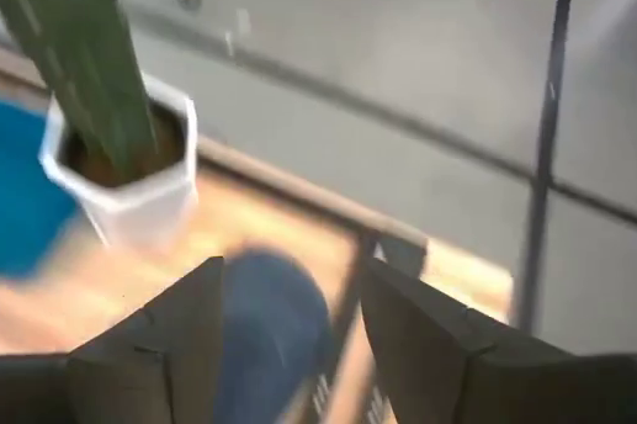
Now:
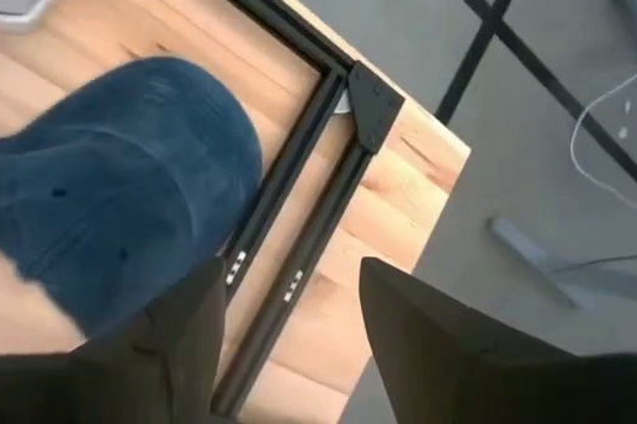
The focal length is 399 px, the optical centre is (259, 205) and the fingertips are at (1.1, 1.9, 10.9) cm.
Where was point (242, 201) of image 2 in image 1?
[315, 337]
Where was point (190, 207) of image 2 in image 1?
[278, 347]
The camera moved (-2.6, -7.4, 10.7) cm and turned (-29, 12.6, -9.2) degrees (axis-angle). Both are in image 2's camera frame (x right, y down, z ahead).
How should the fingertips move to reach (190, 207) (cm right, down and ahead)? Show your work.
Same point in image 1: (278, 347)
Lens distortion: small
Without the rotation = (278, 347) rotated by (29, -12.6, 9.2) degrees = (183, 134)
Disparity in y = 134 - 207 = -73 px
Pixels from centre = 134 - 205 = -71 px
Depth = (focal length · move down - pixels from centre · move ahead) / disparity = (399 · (-7.4) - (-71) · 10.7) / (-73) = (-2952.6 - (-759.7)) / (-73) = -2192.9 / (-73) = 30.0 cm
Right of the camera = (x - centre x) · depth / focal length = (190 - 259) · 30.0 / 399 = -5.2 cm
Down from the camera = (y - centre y) · depth / focal length = (207 - 205) · 30.0 / 399 = 0.2 cm
From the fingertips = (right, down, depth) - fingertips = (-5.2, 0.2, 30.0) - (1.1, 1.9, 10.9) = (-6.3, -1.7, 19.1) cm
Is that point where the fingertips would close? no
